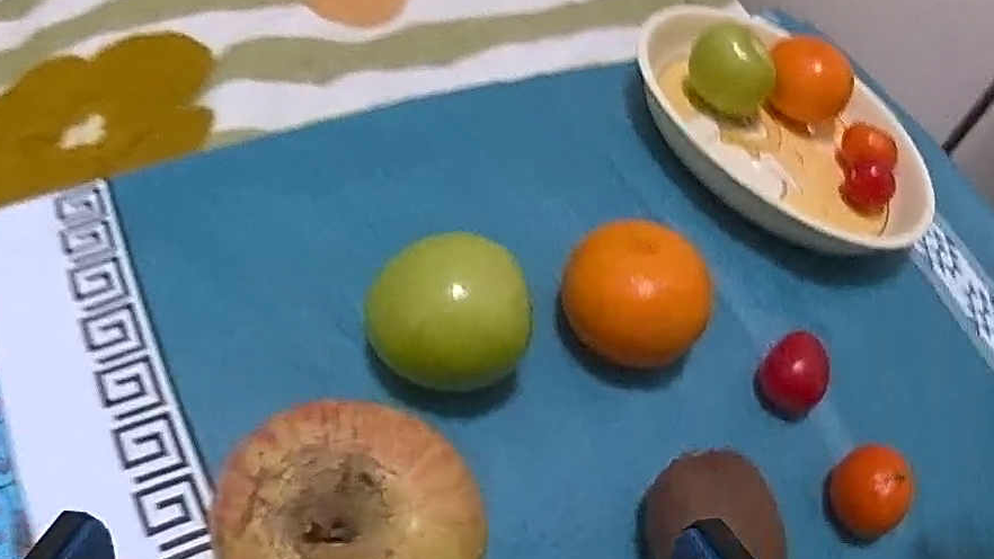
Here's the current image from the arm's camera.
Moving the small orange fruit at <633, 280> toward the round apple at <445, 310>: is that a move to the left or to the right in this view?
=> left
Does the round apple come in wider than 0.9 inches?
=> yes
